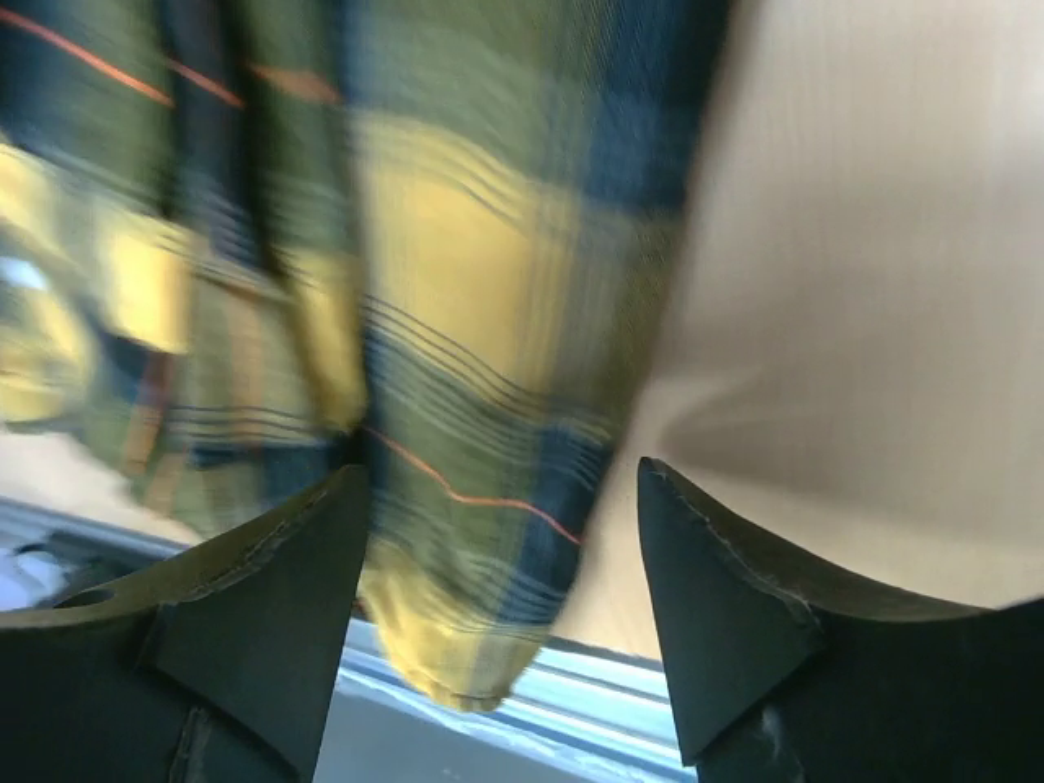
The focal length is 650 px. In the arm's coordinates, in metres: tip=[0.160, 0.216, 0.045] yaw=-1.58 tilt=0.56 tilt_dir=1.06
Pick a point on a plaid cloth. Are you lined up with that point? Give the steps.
Plaid cloth: at (212, 159)
Going straight down, the gripper lands at: (521, 456)
Gap right in the picture ≈ -0.069 m
Gap up in the picture ≈ 0.065 m
Picture right, in the arm's axes = (cos(yaw), sin(yaw)) = (cos(-1.58), sin(-1.58)) = (-0.009, -1.000)
Picture up, in the arm's axes = (-sin(yaw), cos(yaw)) = (1.000, -0.009)
Move = gap right × picture right + gap up × picture up = -0.069 × (-0.009, -1.000) + 0.065 × (1.000, -0.009) = (0.066, 0.068) m
New position = tip + move = (0.160, 0.216) + (0.066, 0.068) = (0.226, 0.284) m
Distance to move = √(0.066² + 0.068²) = 0.095 m
Lined up (within 0.02 m)? 0.095 ≥ 0.02, so no
